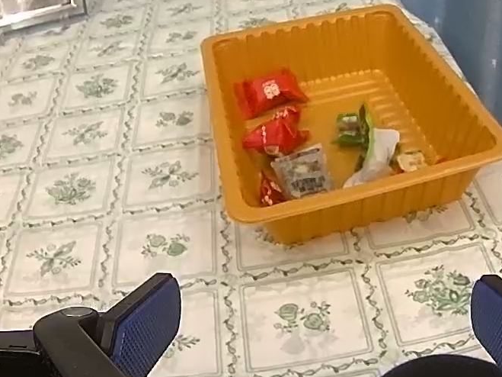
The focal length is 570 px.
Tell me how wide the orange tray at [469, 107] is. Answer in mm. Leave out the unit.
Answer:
217
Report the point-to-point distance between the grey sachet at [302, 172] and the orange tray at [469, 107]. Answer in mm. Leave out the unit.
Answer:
148
